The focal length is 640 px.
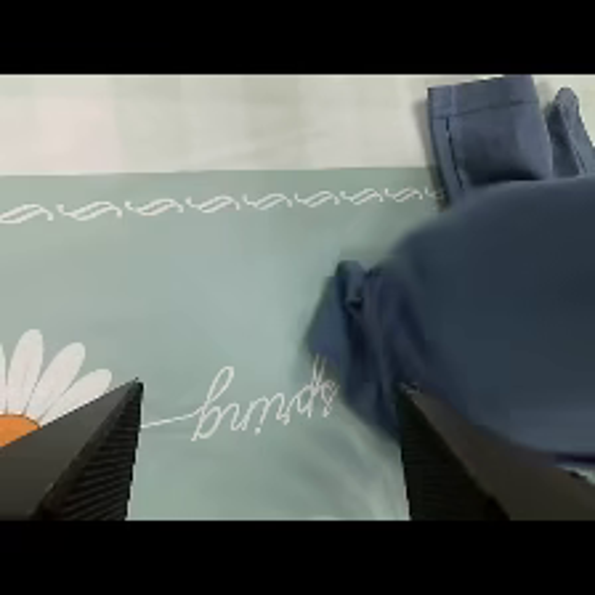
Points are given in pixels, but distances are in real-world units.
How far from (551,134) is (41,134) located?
0.378 metres

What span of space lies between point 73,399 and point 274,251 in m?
0.141

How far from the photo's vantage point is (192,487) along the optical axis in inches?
13.54

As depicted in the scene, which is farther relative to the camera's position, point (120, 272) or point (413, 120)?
point (413, 120)

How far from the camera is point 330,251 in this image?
39.6 centimetres

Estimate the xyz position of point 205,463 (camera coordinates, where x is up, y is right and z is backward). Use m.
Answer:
(-0.085, -0.039, -0.348)

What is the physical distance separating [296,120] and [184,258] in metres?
0.115

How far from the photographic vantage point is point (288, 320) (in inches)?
14.89

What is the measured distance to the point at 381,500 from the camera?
40.4cm

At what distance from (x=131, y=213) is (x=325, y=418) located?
0.165 metres

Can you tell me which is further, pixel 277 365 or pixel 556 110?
pixel 556 110

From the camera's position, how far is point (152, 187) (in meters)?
0.344

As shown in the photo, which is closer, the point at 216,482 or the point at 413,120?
the point at 216,482

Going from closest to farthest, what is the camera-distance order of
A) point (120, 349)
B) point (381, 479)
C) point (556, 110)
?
point (120, 349), point (381, 479), point (556, 110)

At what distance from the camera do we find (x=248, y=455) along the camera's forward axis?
1.184ft

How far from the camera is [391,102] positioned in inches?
16.83

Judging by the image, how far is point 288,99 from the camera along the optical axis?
1.275 ft

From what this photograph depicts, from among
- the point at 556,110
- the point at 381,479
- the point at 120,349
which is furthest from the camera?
the point at 556,110

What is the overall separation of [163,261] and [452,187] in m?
0.215

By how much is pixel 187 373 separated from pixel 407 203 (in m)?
0.191

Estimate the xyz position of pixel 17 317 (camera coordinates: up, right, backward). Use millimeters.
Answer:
(-5, -125, -306)

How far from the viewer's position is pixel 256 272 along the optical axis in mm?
370

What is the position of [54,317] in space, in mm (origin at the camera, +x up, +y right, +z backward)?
(-5, -110, -315)
